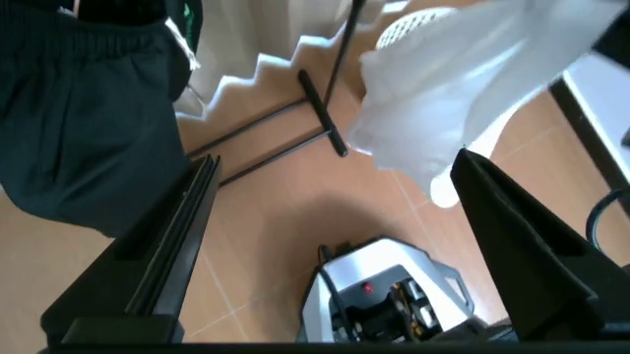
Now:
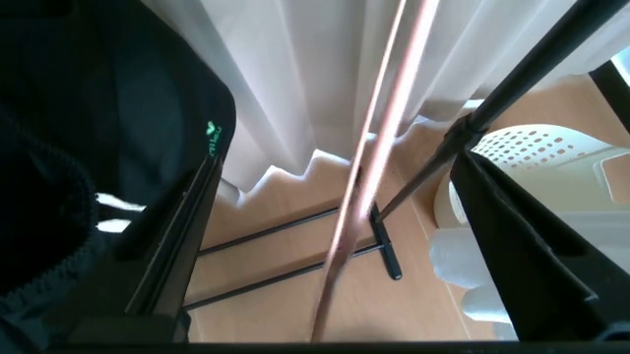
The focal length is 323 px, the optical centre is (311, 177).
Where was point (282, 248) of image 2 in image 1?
[245, 147]
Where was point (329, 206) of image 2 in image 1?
[280, 106]
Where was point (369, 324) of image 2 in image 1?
[327, 194]
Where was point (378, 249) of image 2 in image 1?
[326, 134]
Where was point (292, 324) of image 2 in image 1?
[266, 204]
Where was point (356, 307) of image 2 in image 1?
[315, 182]
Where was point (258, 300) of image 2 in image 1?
[233, 192]
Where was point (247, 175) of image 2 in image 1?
[207, 84]
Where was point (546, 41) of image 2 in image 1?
out of view
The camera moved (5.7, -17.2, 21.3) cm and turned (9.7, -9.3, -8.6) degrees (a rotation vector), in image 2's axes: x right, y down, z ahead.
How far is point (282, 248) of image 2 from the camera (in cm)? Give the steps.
In image 1: (245, 147)
Lens distortion: small
Corrected for the turn = (245, 147) rotated by (-9.7, 9.3, 8.6) degrees = (299, 196)
Shift in y = 196 - 248 = -52 px
Pixels from centre = 196 - 177 = 19 px
Depth = (focal length * move down - pixels from centre * move ahead) / shift = (323 * (-17.2) - 19 * 21.3) / (-52) = (-5555.6 - 404.7) / (-52) = -5960.3 / (-52) = 114.6 cm
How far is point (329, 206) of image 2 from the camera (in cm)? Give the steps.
In image 1: (280, 106)
Lens distortion: small
Corrected for the turn = (280, 106) rotated by (-9.7, 9.3, 8.6) degrees = (339, 162)
Shift in y = 162 - 206 = -44 px
Pixels from centre = 162 - 177 = -15 px
Depth = (focal length * move down - pixels from centre * move ahead) / shift = (323 * (-17.2) - (-15) * 21.3) / (-44) = (-5555.6 - (-319.5)) / (-44) = -5236.1 / (-44) = 119.0 cm
